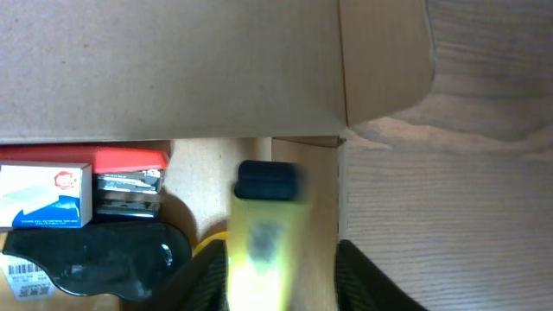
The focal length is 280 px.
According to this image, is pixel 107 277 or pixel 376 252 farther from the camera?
pixel 376 252

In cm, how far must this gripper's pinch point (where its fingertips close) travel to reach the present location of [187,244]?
9.2

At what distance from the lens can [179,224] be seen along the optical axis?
0.18m

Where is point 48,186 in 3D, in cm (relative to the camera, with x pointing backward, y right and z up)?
(-12.8, -10.6, -1.4)

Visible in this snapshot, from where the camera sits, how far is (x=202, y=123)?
0.09 meters

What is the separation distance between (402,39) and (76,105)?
0.300 ft

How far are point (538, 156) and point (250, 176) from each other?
0.30m

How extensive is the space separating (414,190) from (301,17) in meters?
0.18

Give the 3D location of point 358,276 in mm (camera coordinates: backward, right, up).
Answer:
(-69, 20, -30)

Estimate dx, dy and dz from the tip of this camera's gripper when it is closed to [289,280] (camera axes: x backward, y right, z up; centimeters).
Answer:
(-0.1, 0.5, -0.9)

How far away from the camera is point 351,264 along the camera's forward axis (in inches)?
2.94

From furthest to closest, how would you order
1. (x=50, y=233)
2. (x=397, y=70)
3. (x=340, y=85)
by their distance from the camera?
(x=50, y=233), (x=340, y=85), (x=397, y=70)

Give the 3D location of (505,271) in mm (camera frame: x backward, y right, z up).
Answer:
(-260, 213, -109)

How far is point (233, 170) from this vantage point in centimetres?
18.6

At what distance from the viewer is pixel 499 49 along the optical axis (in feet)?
0.77

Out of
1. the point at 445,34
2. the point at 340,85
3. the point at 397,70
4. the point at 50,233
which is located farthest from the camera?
the point at 445,34

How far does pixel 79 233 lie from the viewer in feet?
0.46

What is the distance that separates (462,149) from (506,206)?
76 millimetres

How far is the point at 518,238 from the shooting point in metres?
0.26

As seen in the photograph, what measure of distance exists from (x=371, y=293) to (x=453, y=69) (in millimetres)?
227

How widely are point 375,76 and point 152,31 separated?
0.07m

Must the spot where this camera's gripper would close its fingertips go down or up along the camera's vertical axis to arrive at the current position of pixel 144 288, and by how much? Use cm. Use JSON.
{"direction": "down", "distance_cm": 4.1}

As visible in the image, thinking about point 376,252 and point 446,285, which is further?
point 446,285

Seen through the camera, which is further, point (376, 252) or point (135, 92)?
point (376, 252)

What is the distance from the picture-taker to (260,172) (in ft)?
0.29

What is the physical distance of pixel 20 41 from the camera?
0.07 m

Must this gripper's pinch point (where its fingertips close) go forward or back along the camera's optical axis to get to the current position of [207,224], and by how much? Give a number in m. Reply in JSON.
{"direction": "forward", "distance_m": 0.089}
